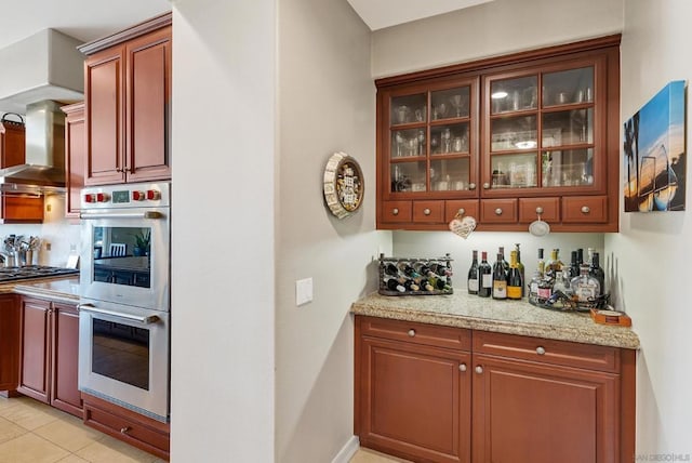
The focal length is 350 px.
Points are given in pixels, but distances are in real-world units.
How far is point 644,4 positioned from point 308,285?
190 cm

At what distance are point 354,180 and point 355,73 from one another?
69 centimetres

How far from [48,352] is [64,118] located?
214cm

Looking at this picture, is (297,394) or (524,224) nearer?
(297,394)

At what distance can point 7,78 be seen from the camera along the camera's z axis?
121 inches

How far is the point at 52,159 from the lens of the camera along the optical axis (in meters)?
3.16

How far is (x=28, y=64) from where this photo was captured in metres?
2.92

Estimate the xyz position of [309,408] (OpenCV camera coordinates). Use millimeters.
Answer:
(-181, 886, 1734)

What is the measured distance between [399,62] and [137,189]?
5.95 ft

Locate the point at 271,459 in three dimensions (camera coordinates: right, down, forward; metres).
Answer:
(-0.32, 0.98, 1.49)

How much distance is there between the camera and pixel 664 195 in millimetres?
1157

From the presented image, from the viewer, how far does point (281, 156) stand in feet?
4.99

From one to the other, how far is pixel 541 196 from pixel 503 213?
0.74ft

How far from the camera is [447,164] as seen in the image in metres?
2.32

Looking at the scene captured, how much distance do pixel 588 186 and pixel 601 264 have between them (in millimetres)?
563

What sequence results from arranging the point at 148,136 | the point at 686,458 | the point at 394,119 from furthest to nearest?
the point at 394,119 → the point at 148,136 → the point at 686,458

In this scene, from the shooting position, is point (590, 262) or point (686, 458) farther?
point (590, 262)

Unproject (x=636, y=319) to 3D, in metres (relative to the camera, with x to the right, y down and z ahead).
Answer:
(1.33, 0.40, 1.59)

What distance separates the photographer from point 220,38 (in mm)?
1636

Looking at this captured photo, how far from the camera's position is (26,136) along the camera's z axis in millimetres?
3258

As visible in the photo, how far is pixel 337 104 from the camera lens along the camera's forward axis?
198 centimetres

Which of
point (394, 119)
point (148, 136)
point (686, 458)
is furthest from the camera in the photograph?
point (394, 119)

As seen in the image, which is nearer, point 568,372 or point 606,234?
point 568,372
